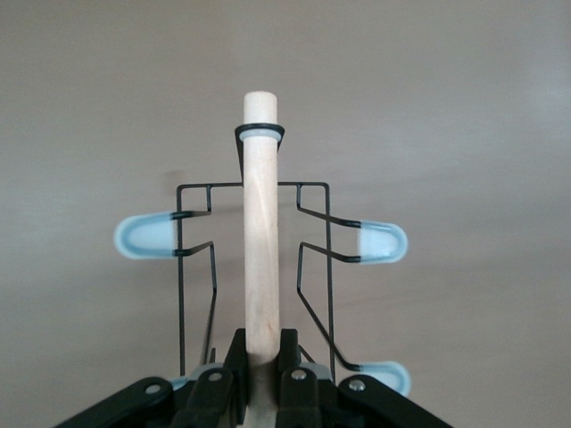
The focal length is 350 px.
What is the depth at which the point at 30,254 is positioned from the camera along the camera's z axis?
0.42 metres

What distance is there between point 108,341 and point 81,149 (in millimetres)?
238

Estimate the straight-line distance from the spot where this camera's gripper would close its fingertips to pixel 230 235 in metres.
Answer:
0.27

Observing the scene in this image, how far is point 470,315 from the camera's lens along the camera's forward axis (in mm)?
432

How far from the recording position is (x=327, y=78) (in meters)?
0.42

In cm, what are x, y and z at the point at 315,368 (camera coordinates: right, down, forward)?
(1.0, 5.7, 13.0)

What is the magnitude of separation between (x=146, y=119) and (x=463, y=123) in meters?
0.39

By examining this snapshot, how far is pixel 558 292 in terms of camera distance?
43.4cm

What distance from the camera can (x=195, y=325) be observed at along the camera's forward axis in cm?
42.5

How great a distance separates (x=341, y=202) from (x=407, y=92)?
0.524ft

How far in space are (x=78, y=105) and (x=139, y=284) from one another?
0.23 meters

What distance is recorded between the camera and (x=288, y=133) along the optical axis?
1.388 feet

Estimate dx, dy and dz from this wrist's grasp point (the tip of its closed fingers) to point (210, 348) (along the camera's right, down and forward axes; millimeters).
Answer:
(-86, 99, 262)

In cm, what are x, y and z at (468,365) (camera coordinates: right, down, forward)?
(22.8, 18.6, 43.4)

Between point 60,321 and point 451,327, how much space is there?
48.6 cm

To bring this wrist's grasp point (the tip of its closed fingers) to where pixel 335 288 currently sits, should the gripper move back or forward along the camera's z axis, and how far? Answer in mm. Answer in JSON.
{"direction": "forward", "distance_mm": 264}

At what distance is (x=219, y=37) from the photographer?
418 millimetres

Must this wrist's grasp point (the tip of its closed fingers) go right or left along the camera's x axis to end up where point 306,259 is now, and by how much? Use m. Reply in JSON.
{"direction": "right", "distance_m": 0.033}

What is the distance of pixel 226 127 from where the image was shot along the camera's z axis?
0.42m

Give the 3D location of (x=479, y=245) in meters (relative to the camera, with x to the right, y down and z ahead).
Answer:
(0.240, 0.035, 0.431)

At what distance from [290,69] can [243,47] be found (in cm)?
6.4

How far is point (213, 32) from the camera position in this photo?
0.42 meters
